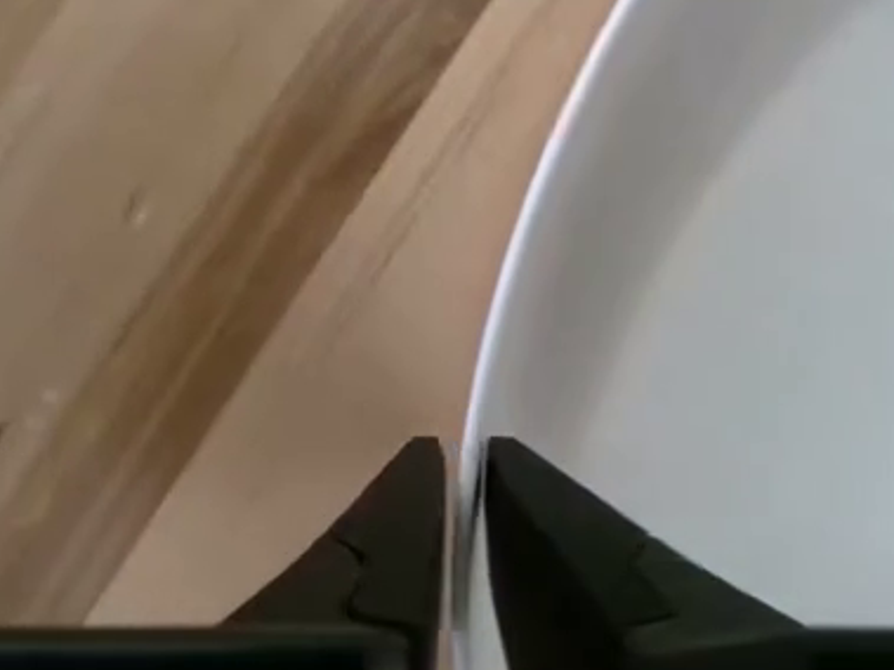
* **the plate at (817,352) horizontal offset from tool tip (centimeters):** 6.1 right
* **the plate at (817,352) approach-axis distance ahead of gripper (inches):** 1.1
